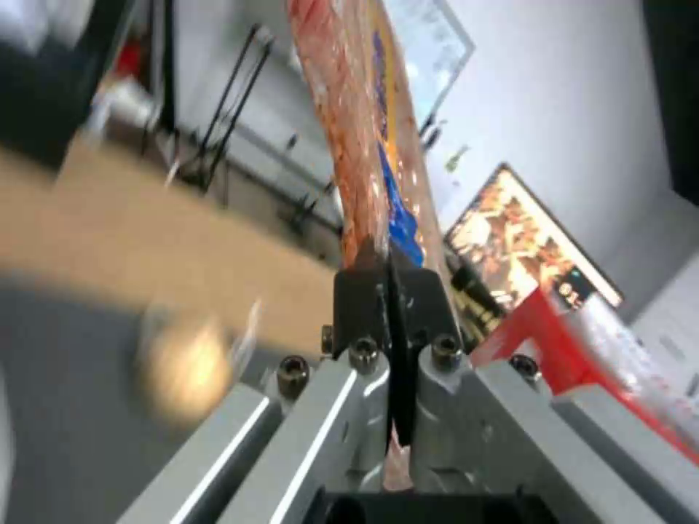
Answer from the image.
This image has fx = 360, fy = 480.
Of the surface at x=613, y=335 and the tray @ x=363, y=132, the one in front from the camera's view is the tray @ x=363, y=132.
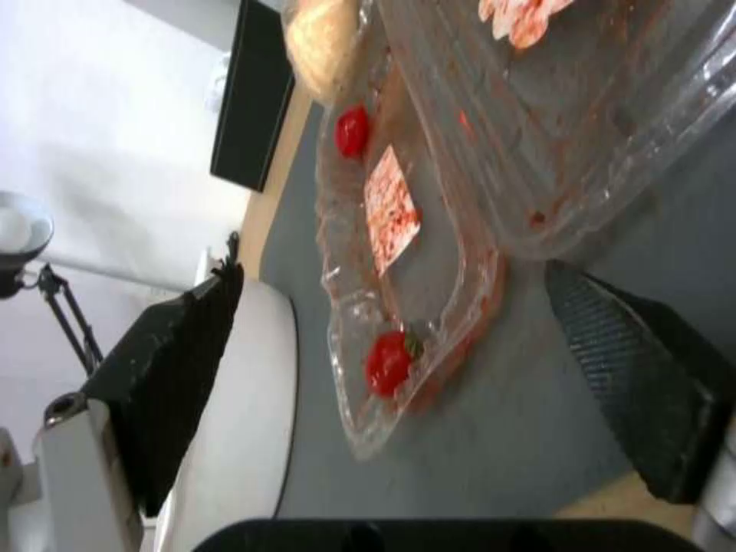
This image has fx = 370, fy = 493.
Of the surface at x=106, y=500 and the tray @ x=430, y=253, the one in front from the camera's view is the surface at x=106, y=500.
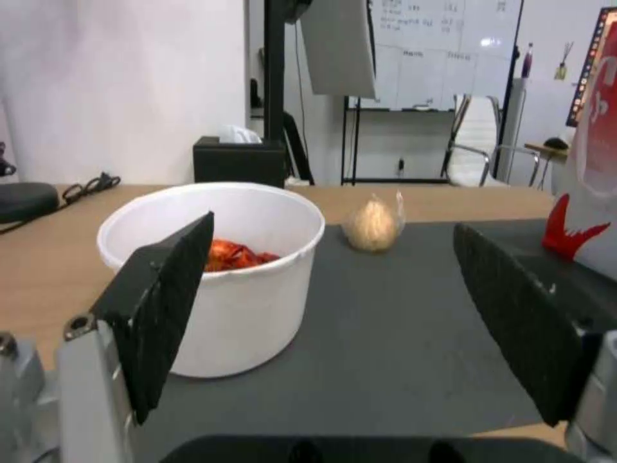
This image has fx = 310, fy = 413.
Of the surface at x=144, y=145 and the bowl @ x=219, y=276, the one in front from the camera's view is the bowl @ x=219, y=276.
